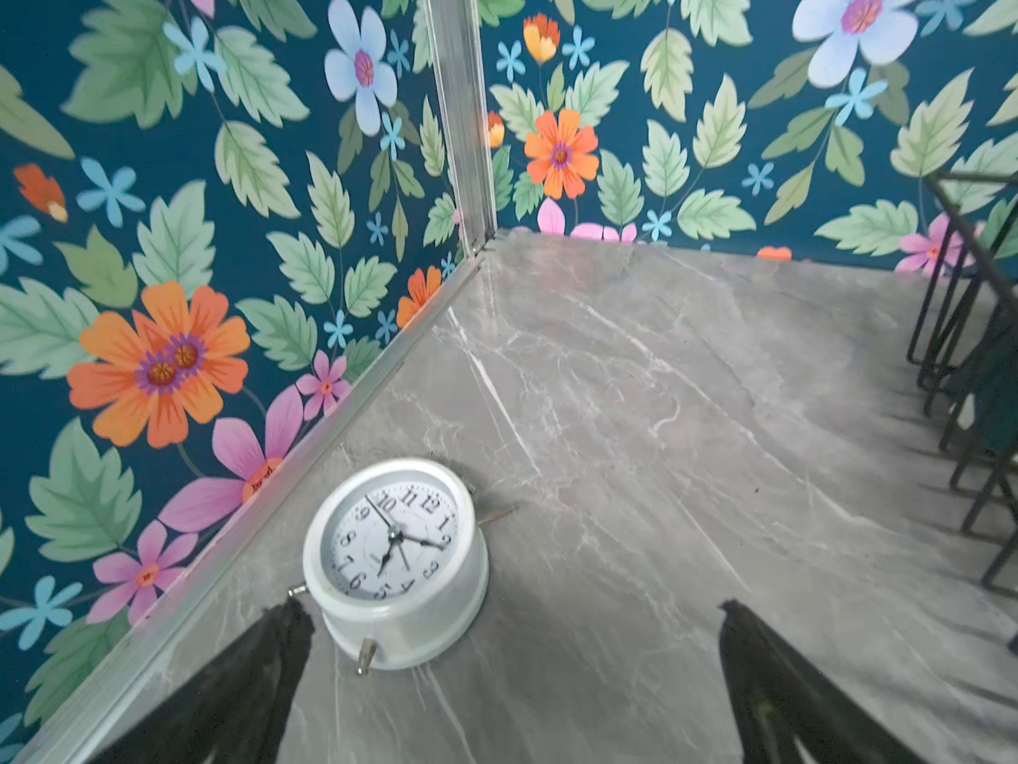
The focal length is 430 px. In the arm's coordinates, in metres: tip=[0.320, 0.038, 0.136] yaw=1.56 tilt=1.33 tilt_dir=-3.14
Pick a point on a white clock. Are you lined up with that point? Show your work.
White clock: at (396, 562)
Spot straight below the gripper: below the image
Error right in the image ≈ -0.058 m
Error up in the image ≈ 0.064 m
Image right, in the arm's axes = (cos(yaw), sin(yaw)) = (cos(1.56), sin(1.56)) = (0.011, 1.000)
Image up, in the arm's axes = (-sin(yaw), cos(yaw)) = (-1.000, 0.011)
Move = error right × image right + error up × image up = -0.058 × (0.011, 1.000) + 0.064 × (-1.000, 0.011) = (-0.065, -0.057) m
New position = tip + move = (0.320, 0.038) + (-0.065, -0.057) = (0.255, -0.019) m
Distance to move = √((-0.065)² + (-0.057)²) = 0.086 m
Lined up (within 0.02 m)? 0.086 ≥ 0.02, so no
